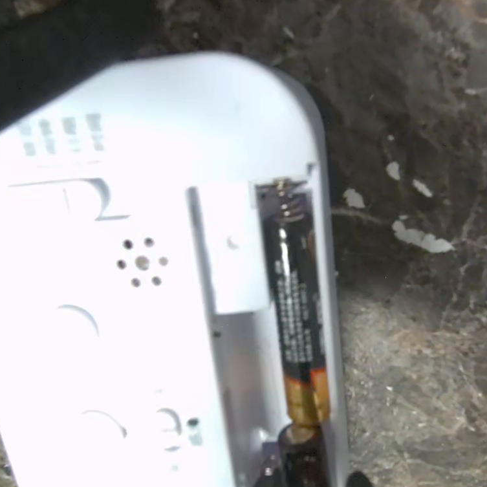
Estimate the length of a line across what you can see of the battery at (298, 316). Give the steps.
Actual span ≈ 4.8 cm
Edge pixels: (281, 180), (312, 425)
Span in pixels = √((312 - 281)² + (425 - 180)²) = 247 px
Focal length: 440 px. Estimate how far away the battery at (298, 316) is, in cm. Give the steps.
Depth = focal length × actual span / span in pixels = 440 × 4.8 / 247 = 8.6 cm
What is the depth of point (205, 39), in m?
0.114
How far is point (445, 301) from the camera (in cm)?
13.1
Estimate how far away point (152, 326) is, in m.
0.085
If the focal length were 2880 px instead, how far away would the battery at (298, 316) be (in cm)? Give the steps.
Depth = focal length × actual span / span in pixels = 2880 × 4.8 / 247 = 56.0 cm
